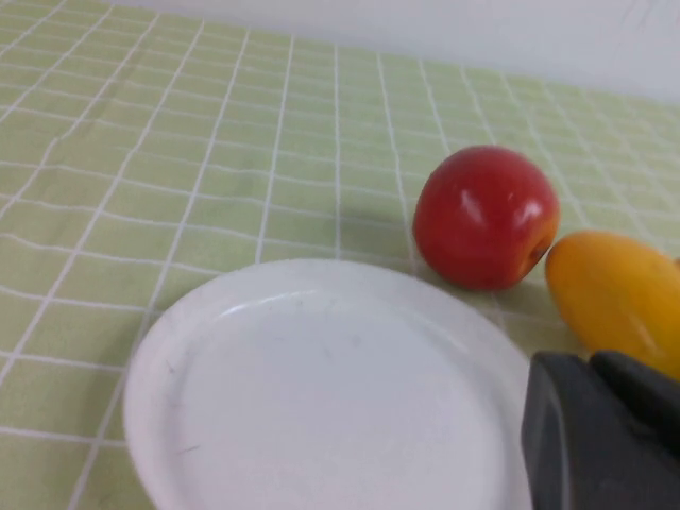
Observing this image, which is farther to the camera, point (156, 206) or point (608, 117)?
point (608, 117)

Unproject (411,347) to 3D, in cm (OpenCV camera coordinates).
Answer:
(3.9, 4.4, 33.1)

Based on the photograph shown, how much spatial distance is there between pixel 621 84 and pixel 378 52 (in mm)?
293

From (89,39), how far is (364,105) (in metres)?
0.263

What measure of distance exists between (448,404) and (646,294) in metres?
0.114

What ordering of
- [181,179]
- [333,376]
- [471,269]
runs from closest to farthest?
[333,376], [471,269], [181,179]

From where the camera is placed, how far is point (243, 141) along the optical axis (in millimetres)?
491

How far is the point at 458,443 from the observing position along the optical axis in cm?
28.7

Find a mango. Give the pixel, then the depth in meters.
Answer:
(622, 299), 0.325 meters

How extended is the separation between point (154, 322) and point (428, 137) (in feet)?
1.093

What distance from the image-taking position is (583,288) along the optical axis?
0.342m

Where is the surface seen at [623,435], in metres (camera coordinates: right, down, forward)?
(0.026, 0.015, 0.058)

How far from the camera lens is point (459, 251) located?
1.174 feet

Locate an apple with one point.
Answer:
[486,218]

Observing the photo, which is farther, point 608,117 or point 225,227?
point 608,117

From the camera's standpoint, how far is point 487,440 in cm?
29.1

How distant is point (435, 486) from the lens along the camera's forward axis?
26.6cm

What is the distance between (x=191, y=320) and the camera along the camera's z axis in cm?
30.1

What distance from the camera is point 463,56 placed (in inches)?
29.09
